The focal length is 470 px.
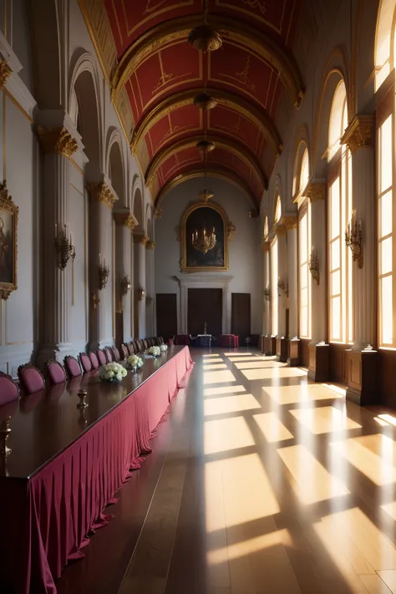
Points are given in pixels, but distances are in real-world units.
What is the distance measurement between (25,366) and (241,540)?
3.13 meters

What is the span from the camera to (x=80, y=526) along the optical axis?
2992 millimetres

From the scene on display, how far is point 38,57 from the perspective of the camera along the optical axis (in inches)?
313

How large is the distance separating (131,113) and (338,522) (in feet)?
46.3

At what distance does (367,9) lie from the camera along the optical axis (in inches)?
302

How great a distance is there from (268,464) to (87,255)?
791 cm

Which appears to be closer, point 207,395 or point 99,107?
point 207,395

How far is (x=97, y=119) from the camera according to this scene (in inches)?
435

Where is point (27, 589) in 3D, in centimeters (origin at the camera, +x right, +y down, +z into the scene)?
(-80, 138, 222)

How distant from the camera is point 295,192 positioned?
14.5 m

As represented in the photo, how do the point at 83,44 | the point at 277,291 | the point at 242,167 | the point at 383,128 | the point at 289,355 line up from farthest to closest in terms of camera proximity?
1. the point at 242,167
2. the point at 277,291
3. the point at 289,355
4. the point at 83,44
5. the point at 383,128

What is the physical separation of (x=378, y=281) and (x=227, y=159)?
16.5 m

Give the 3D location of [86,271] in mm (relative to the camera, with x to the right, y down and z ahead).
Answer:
(-2629, -611, 11141)

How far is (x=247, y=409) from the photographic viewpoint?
7500 mm

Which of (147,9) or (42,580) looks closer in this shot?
(42,580)

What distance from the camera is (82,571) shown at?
268 centimetres

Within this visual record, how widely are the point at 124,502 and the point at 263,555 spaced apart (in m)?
1.32

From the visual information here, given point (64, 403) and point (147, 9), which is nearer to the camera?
point (64, 403)

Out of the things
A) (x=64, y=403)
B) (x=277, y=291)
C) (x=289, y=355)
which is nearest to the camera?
(x=64, y=403)

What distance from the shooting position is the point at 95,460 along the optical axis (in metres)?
3.38

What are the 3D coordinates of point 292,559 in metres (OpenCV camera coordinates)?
(0.56, 1.55, 2.80)

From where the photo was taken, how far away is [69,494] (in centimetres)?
281

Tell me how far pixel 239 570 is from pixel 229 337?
20.6 metres
